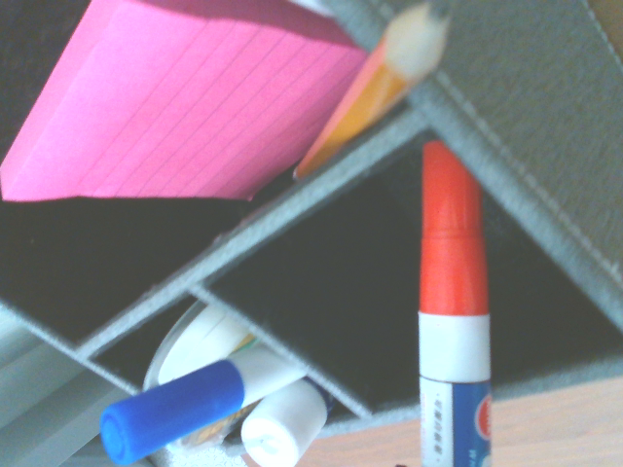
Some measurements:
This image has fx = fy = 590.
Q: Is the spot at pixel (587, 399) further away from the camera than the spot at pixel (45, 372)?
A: Nope
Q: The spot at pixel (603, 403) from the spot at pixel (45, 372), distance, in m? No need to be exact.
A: 0.52m
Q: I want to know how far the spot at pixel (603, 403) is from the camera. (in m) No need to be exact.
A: 0.22m
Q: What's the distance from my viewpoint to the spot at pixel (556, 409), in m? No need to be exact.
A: 0.23m
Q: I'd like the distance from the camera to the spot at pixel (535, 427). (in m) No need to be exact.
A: 0.24m
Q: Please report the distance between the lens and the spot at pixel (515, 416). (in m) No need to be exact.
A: 0.25m
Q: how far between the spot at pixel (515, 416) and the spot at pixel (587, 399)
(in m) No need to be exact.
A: 0.03m
